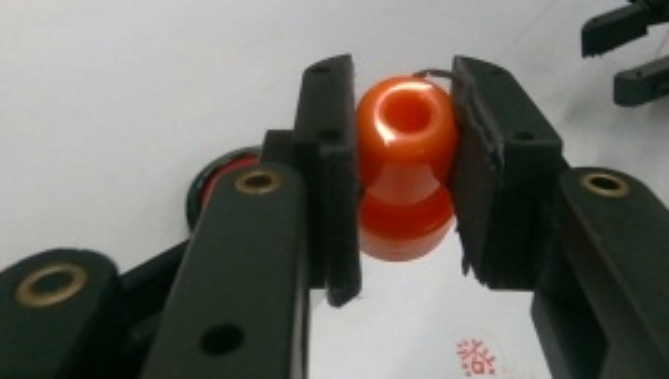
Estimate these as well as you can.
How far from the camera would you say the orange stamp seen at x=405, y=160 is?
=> about 9.7 centimeters
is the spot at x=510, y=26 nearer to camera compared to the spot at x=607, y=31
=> no
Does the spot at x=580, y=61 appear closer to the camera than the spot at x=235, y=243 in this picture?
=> no
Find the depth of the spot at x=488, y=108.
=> about 8.9 centimeters
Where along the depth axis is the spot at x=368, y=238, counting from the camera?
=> about 10.8 centimeters
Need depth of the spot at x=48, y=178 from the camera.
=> about 24.1 centimeters
